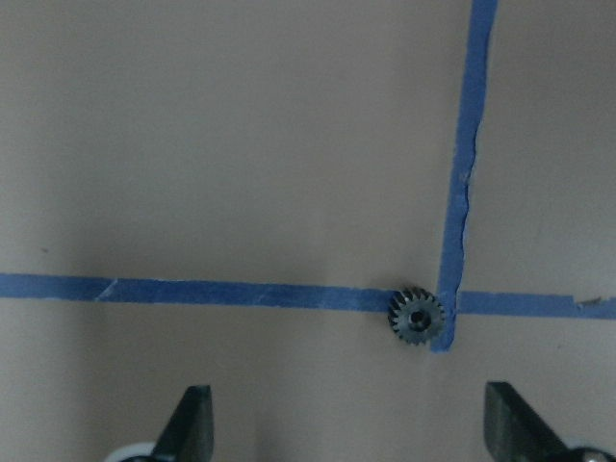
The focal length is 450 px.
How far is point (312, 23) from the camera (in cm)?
16.9
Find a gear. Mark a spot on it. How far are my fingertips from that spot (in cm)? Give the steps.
Where the fingertips would meet: at (345, 392), depth ≈ 16.0 cm
Gear: at (416, 317), depth ≈ 18.2 cm
Ahead = object depth - fingertip depth = 18.2 - 16.0 = 2.2 cm
Right of the fingertips ≈ 3.1 cm
Down from the fingertips ≈ -2.3 cm
Total distance = √(ahead² + right² + down²) = √(2.2² + 3.1² + (-2.3)²) = 4.4 cm
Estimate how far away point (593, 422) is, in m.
0.201
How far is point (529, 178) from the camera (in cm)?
18.2
